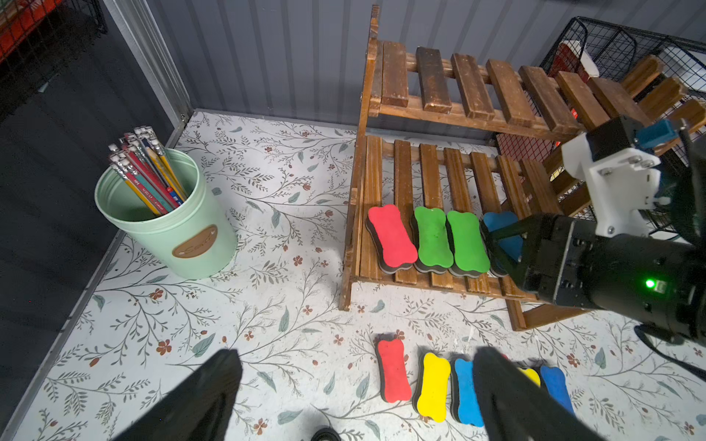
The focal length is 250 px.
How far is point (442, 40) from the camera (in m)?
0.482
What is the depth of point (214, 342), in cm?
34.6
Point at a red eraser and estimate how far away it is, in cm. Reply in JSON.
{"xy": [395, 391], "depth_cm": 32.3}
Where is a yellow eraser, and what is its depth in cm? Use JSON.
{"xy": [437, 368], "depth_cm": 34.3}
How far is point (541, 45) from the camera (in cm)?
48.5
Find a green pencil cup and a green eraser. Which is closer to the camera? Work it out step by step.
Green pencil cup: at (189, 237), depth ≈ 30.7 cm
Green eraser: at (471, 262), depth ≈ 26.2 cm
Comparison: 26.2 < 30.7
Closer: green eraser
